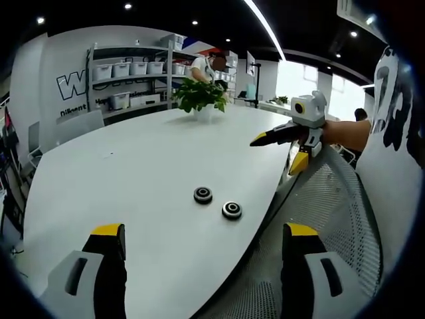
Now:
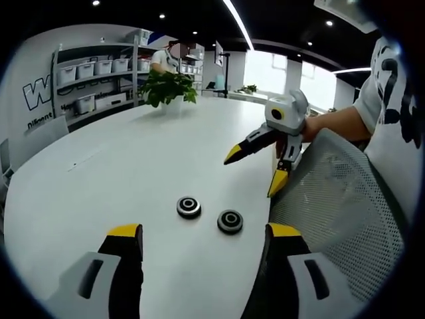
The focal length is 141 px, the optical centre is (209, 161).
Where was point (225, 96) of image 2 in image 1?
[256, 106]
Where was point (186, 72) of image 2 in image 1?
[219, 78]
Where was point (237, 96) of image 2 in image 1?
[268, 106]
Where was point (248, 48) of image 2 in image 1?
[280, 58]
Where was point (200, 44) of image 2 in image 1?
[234, 51]
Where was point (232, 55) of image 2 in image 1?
[263, 65]
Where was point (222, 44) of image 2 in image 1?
[253, 53]
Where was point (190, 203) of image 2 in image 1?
[205, 191]
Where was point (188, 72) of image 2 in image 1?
[221, 78]
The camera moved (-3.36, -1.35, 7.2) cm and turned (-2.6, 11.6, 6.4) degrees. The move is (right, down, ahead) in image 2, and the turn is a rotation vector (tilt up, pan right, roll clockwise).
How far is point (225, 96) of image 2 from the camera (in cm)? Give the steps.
Match in image 1: (256, 106)
Lens distortion: too large to triangulate
Estimated depth ≈ 204.9 cm
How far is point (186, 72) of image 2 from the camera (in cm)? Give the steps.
Match in image 1: (219, 78)
Lens distortion: too large to triangulate
Estimated depth ≈ 328.1 cm
